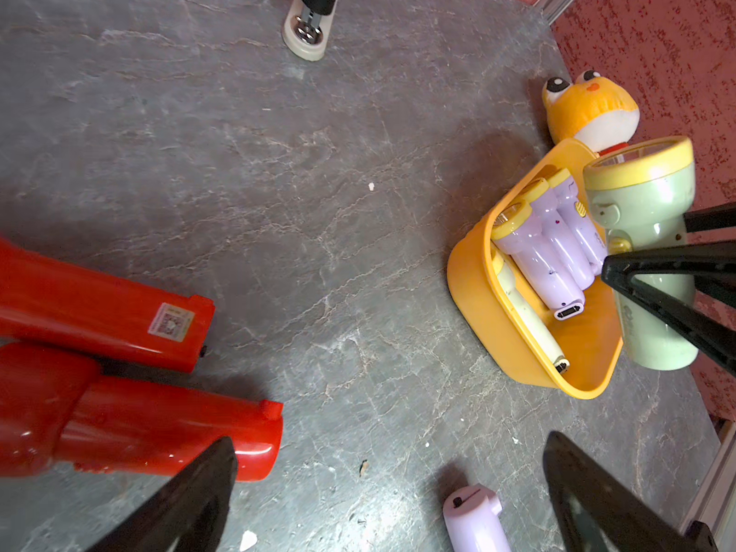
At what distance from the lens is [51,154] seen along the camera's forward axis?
186 millimetres

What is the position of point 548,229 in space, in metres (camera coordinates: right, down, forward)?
(0.183, -0.044, 0.301)

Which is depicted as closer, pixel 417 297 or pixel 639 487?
pixel 417 297

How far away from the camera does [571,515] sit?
3.15 inches

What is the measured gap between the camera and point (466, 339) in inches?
10.78

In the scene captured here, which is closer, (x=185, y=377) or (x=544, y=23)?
(x=185, y=377)

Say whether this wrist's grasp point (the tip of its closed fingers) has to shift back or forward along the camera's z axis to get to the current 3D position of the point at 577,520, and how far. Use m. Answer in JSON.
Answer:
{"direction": "back", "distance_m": 0.017}

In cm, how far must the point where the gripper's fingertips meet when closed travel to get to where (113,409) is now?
12.6

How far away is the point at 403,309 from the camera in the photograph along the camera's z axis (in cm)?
25.4

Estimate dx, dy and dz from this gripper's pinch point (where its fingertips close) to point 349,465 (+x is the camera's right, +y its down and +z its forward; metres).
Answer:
(-0.019, 0.068, 0.113)

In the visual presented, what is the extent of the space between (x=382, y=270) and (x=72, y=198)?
19.3 cm

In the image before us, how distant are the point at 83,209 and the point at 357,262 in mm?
165

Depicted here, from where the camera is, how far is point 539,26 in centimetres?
49.8

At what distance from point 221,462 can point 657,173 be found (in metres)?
0.203

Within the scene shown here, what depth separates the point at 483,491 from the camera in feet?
0.710

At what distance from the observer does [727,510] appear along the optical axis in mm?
379

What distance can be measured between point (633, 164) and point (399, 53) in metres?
0.278

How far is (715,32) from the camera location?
39.0 centimetres

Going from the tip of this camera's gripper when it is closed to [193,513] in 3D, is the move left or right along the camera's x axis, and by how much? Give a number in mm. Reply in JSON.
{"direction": "left", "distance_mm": 49}

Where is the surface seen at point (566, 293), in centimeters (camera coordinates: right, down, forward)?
(20.0, 1.7, 29.7)

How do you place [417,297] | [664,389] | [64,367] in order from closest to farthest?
[64,367], [417,297], [664,389]

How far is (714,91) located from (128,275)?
0.705 metres

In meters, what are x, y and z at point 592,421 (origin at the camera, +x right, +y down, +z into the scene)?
(0.242, 0.147, 0.318)

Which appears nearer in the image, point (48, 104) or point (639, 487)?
point (48, 104)

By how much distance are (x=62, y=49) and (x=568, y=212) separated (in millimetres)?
432

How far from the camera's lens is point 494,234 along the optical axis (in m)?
0.263

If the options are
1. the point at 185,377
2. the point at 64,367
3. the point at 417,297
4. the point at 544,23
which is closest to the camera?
the point at 64,367
